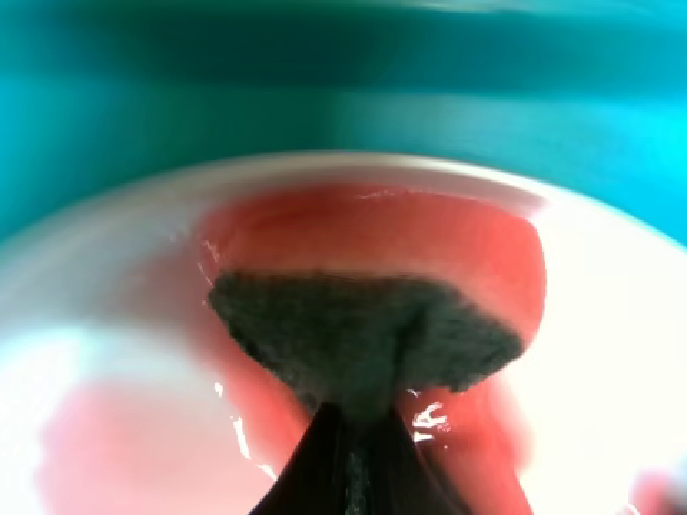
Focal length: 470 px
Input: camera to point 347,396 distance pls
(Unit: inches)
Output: I'd say 3.6 in.
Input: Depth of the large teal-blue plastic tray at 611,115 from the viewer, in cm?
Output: Close to 8.6 cm.
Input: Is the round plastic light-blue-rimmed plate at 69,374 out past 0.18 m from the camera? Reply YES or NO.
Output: NO.
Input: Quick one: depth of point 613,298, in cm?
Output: Its depth is about 9.8 cm.
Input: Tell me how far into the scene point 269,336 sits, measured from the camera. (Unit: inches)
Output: It's 3.7 in away.
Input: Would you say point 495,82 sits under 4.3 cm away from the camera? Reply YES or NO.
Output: NO.
